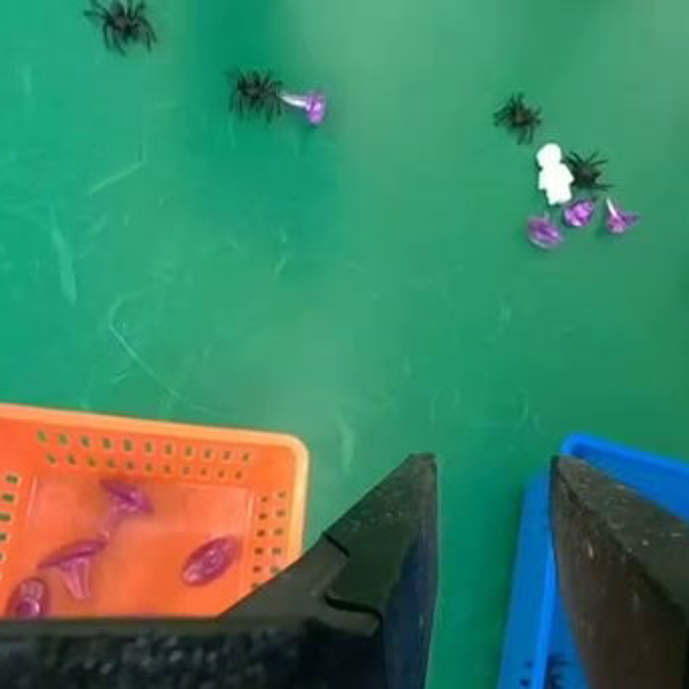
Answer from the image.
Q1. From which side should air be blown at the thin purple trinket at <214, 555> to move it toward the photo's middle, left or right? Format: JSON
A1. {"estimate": "left"}

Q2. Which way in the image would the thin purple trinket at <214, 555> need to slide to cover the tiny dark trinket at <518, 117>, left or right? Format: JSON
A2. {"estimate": "right"}

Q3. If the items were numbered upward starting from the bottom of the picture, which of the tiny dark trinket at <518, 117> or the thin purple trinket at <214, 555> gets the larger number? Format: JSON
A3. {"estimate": "the tiny dark trinket"}

